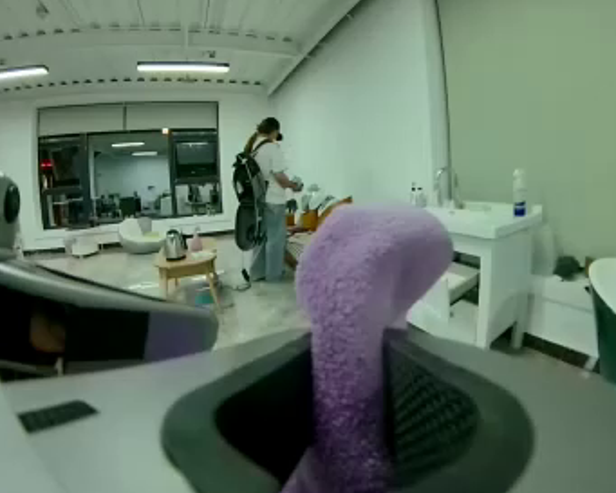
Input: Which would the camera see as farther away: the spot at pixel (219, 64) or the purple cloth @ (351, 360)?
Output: The spot at pixel (219, 64)
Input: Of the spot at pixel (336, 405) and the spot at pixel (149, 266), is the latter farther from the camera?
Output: Yes
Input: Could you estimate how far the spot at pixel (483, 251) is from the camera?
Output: About 0.97 meters
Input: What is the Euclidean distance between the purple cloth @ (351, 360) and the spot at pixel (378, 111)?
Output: About 2.39 meters
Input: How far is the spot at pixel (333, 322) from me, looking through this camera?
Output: About 0.09 meters
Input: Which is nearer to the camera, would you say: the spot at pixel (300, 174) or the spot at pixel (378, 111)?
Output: The spot at pixel (378, 111)
